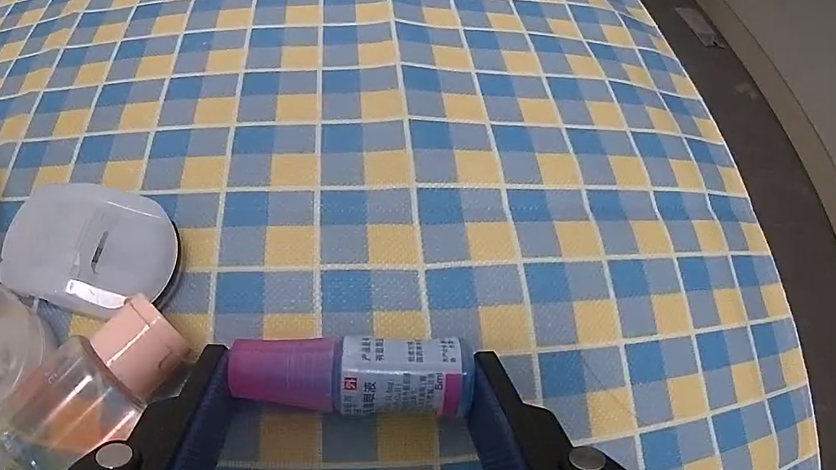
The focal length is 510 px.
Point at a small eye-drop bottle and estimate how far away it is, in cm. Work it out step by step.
Location: (354, 373)
Edges: (350, 414), (351, 336)
Span in pixels = sqrt((351 - 350)**2 + (414 - 336)**2) = 78 px
Physical span ~ 1.7 cm
Distance = focal length * physical span / span in pixels = 510 * 1.7 / 78 = 11.1 cm
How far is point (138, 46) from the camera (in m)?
0.171
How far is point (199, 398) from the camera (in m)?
0.089
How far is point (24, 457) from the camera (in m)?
0.094
